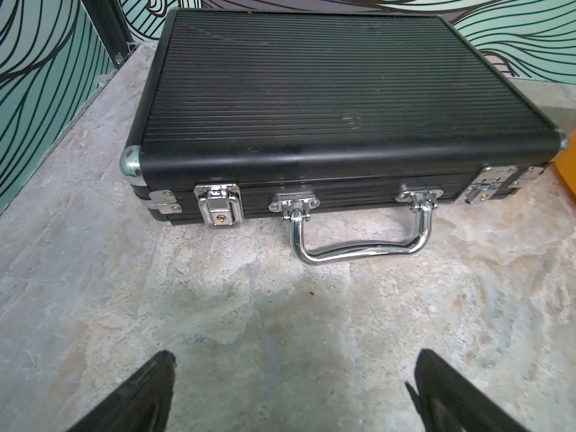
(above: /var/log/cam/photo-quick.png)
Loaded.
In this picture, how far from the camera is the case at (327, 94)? 0.179m
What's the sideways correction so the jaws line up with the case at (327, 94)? right by 0.024m
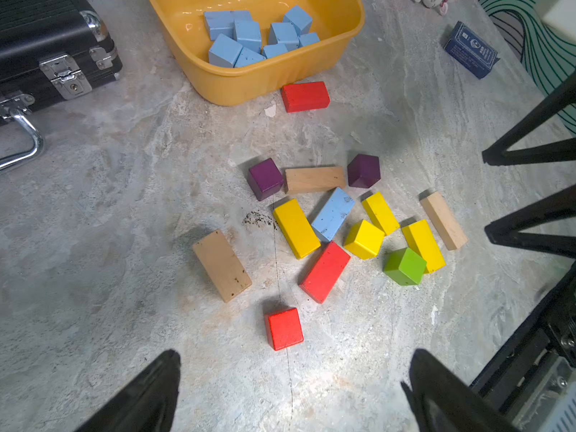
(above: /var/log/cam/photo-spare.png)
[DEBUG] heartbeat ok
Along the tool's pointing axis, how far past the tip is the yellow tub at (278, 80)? 0.279m
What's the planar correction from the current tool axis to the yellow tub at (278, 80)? left by 0.020m, up by 0.097m
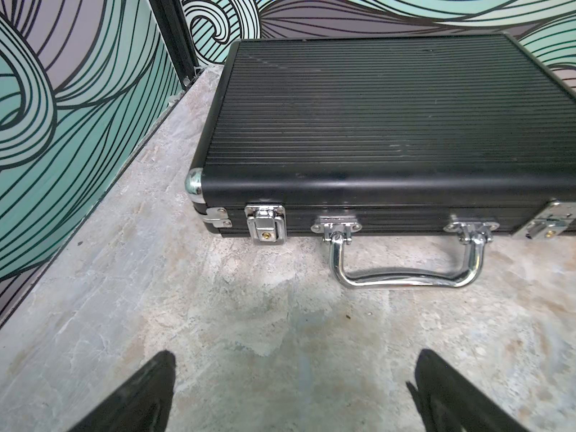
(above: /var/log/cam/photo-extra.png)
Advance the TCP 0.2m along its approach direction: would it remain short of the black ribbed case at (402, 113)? nope
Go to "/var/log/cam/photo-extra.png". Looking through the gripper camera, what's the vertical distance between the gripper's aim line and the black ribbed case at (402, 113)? up by 0.073m
